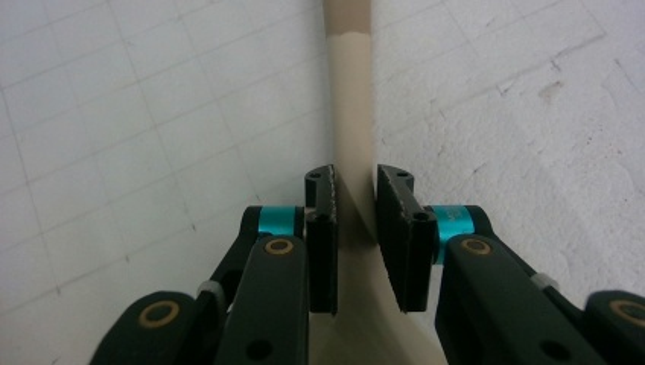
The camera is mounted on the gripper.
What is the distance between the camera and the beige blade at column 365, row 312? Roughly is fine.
4 inches
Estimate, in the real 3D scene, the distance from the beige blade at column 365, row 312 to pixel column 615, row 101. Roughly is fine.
5 inches
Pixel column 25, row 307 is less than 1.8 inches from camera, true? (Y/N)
N
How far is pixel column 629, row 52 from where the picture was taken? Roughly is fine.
5 inches
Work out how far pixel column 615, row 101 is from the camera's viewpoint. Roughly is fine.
5 inches
